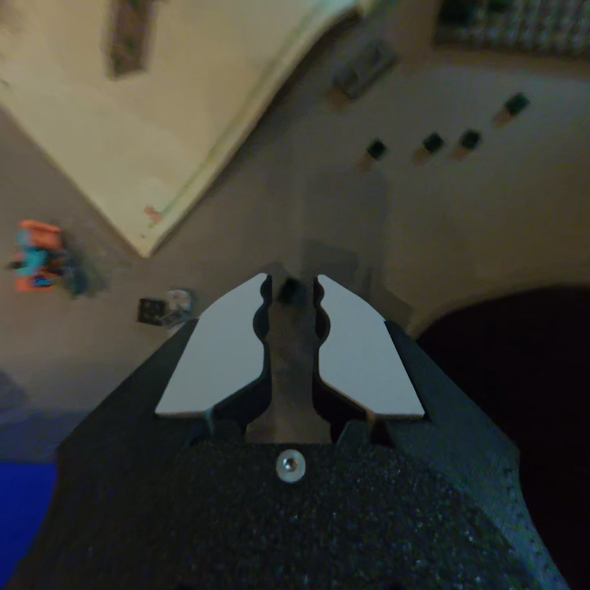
What is the depth value of pixel column 356, row 408? -> Approximately 6.4 cm.
Pixel column 540, row 241 is it farther from camera than pixel column 27, row 209? -> No.
Distance between pixel column 540, row 241 and pixel column 356, row 408 please -> Approximately 15.3 cm.
Estimate how far pixel column 551, row 6 lies from pixel column 27, row 209 in the physical scene. -> Approximately 33.0 cm.
From this vantage point, how far off is pixel column 551, row 6? -> Approximately 12.6 cm.
distance from camera to pixel column 452, row 46? -> Approximately 13.7 cm.
Report the depth value at pixel column 17, row 503. -> Approximately 13.9 cm.
